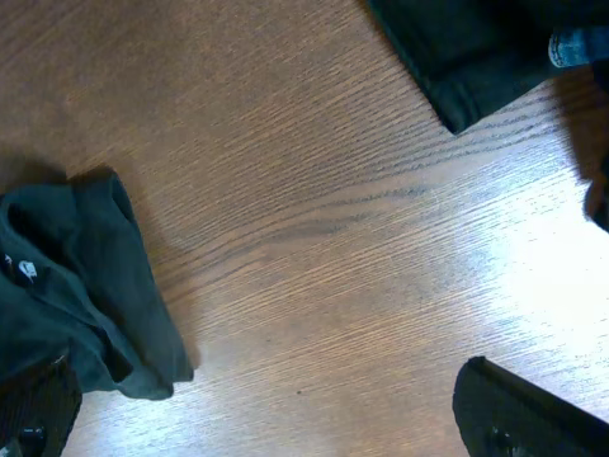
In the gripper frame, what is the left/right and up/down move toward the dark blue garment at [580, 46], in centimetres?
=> 11.5 to the right, 6.9 up
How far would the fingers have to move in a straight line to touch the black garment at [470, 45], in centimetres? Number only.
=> 17.9
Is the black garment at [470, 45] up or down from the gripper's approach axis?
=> up
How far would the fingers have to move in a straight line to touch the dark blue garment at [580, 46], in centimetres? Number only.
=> 16.4
